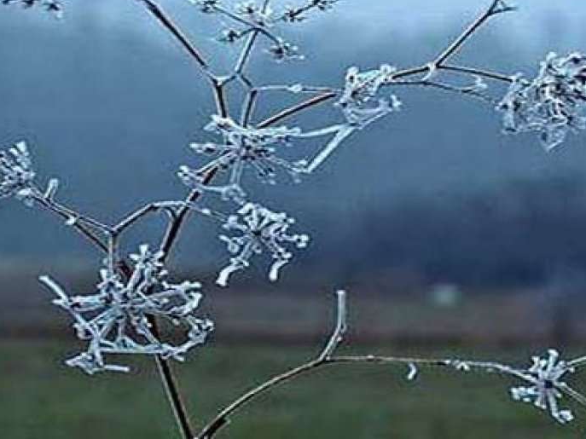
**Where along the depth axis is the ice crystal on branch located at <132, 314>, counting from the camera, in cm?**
Estimated at 73.1 cm.

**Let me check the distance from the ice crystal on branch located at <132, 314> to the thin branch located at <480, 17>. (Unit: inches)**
The distance is about 6.2 in.

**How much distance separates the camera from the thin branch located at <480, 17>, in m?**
The camera is 0.790 m from the thin branch located at <480, 17>.

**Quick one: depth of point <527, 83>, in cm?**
Close to 74.4 cm.

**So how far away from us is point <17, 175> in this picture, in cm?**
73.7 cm from the camera.

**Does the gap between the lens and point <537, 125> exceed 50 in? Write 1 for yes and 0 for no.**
0

